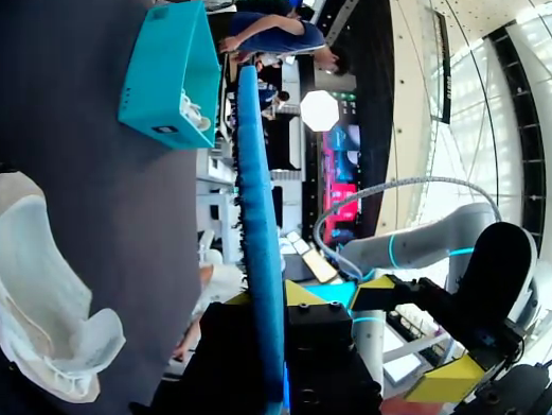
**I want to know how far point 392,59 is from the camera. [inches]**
~161.5in

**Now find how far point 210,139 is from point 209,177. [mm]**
~2163mm

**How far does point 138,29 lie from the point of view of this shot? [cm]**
~30.0cm

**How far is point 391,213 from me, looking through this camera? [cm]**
~522.2cm

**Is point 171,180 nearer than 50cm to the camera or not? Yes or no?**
No

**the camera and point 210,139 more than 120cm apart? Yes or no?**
No

